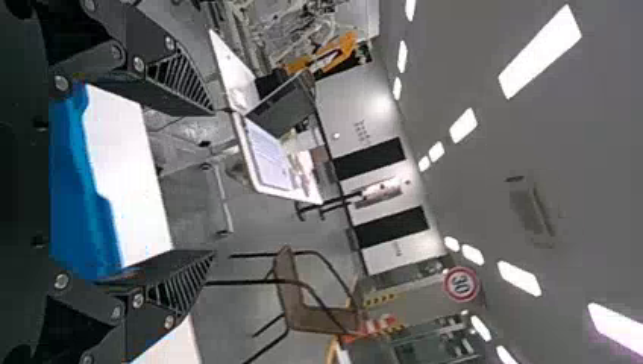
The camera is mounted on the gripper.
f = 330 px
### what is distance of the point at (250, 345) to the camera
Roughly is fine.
2.1 m

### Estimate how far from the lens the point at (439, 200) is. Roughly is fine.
8.3 m

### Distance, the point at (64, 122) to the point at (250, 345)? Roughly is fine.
2.2 m

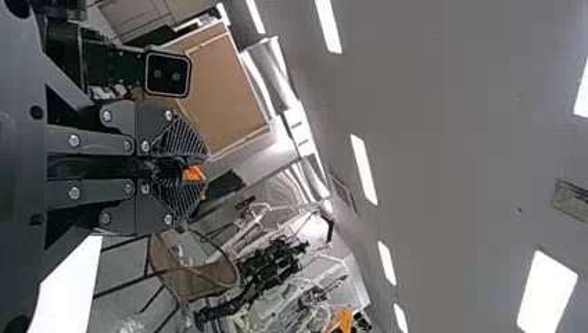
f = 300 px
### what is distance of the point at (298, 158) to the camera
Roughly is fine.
5.5 m

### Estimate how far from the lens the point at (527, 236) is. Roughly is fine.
2.3 m

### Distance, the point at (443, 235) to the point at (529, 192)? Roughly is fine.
1.4 m

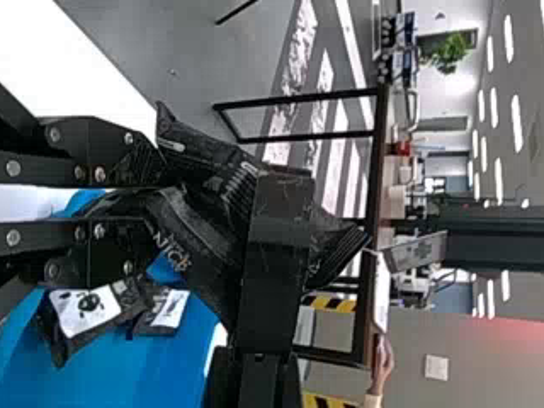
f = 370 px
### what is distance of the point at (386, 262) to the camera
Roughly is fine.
1.4 m

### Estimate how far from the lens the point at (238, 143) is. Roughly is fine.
2.3 m

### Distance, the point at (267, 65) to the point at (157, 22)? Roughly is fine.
1.2 m

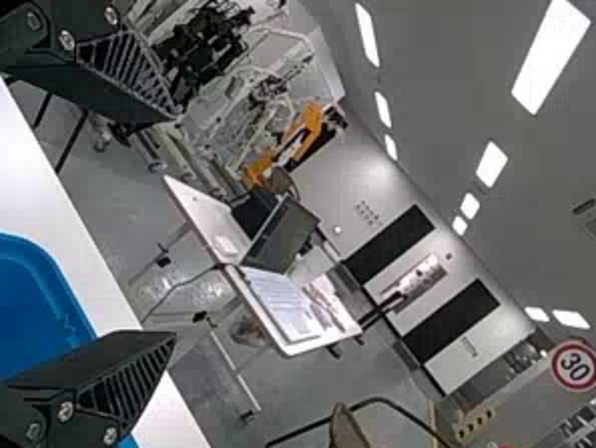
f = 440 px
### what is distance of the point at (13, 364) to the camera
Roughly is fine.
0.3 m

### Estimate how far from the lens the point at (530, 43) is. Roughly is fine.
2.9 m

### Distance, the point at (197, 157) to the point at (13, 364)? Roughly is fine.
4.7 m

